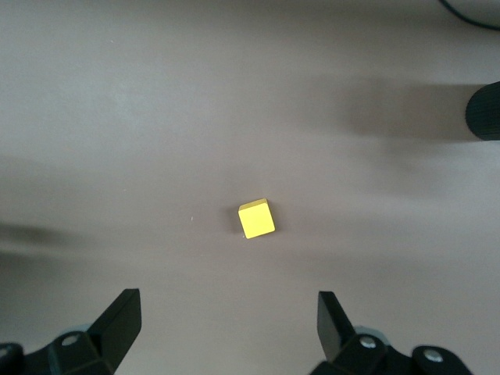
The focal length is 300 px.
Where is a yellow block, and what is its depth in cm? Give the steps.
Pixel: (255, 218)
Opposite edges: (251, 202), (261, 235)
Size in the image = √((261 - 251)² + (235 - 202)²) = 34 px
Real size ≈ 5.5 cm
Distance = focal length · real size / size in the image = 300 · 5.5 / 34 = 48.5 cm
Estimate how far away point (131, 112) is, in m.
0.523
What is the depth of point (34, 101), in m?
0.523
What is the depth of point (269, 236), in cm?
54.7
